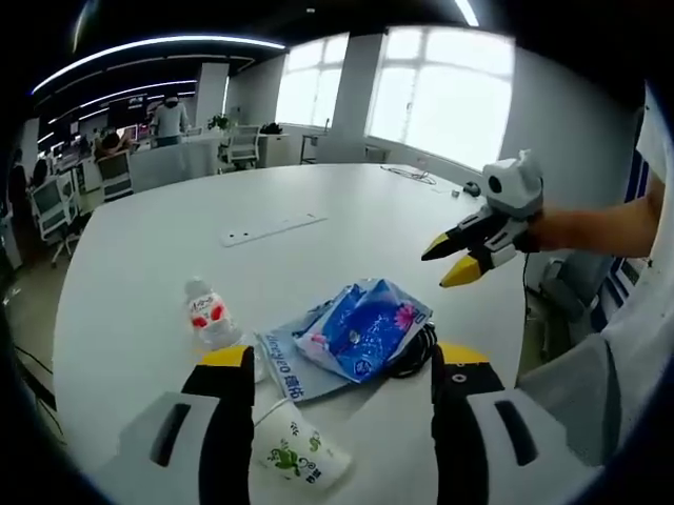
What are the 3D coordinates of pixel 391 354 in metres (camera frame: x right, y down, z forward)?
(0.056, 0.119, 0.233)

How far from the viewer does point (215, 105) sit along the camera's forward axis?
403.4 cm

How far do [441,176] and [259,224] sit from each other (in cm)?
228.8

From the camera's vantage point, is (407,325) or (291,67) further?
(291,67)

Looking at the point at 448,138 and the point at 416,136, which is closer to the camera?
the point at 448,138

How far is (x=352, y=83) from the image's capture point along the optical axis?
251.4 centimetres

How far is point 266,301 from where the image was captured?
1.047 feet

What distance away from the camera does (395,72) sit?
2.11 m

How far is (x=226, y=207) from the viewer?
0.57m

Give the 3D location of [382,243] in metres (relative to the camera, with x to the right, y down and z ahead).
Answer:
(0.097, -0.018, 0.535)

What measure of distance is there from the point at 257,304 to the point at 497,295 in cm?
51.0

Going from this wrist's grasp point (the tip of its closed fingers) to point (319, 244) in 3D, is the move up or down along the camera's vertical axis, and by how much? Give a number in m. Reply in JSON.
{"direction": "up", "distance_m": 0.064}

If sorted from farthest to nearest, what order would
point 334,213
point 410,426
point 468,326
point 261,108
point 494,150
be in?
point 261,108 > point 494,150 > point 334,213 > point 468,326 > point 410,426

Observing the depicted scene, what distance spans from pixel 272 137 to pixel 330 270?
127.06 inches

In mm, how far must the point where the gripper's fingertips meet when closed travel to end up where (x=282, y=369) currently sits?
136

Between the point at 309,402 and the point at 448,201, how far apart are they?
1135 mm

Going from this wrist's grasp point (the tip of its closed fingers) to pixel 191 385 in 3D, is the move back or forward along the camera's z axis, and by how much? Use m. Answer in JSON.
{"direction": "back", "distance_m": 0.063}

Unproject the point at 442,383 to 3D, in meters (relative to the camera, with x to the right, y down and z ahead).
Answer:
(0.040, 0.053, 0.071)

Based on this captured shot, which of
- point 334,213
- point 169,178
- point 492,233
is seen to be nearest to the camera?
point 492,233

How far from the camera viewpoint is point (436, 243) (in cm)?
27.9

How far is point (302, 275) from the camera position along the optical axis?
1.275 feet

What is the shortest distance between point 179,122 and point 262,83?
3.27 meters

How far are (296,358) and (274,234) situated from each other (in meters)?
0.32

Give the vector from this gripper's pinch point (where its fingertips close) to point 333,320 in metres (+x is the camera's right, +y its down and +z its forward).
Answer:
(-0.009, 0.032, 0.131)

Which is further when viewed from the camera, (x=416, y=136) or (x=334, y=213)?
(x=416, y=136)

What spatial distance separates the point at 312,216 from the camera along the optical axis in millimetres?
603

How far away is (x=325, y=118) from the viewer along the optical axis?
314.2 cm
